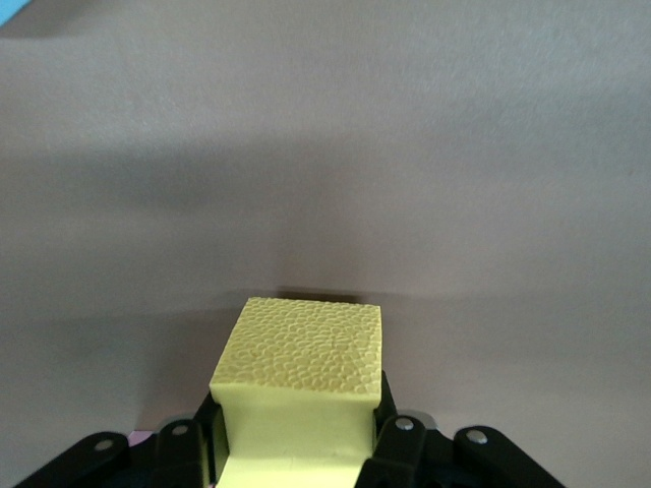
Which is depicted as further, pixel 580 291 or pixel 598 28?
pixel 580 291

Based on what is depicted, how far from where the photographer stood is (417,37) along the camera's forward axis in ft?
0.52

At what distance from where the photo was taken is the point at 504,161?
170mm

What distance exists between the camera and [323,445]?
131mm

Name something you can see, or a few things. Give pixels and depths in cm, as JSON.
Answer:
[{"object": "yellow block", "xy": [302, 377], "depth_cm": 13.0}]

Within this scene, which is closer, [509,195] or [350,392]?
[350,392]

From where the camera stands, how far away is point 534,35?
0.15 metres

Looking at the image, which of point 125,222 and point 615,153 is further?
point 125,222

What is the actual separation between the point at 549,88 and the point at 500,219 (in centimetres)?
5.7

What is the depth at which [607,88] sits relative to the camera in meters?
0.16

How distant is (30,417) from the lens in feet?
0.77

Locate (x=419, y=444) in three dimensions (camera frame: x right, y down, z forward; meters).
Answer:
(0.025, 0.054, 0.106)

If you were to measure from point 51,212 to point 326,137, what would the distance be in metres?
0.14

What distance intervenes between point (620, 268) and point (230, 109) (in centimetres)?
19.1

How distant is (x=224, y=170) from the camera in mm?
180

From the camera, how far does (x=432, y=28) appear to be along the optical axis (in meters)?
0.16

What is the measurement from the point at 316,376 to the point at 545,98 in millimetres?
143

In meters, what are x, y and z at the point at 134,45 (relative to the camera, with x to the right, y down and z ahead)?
(-0.083, -0.087, 0.168)
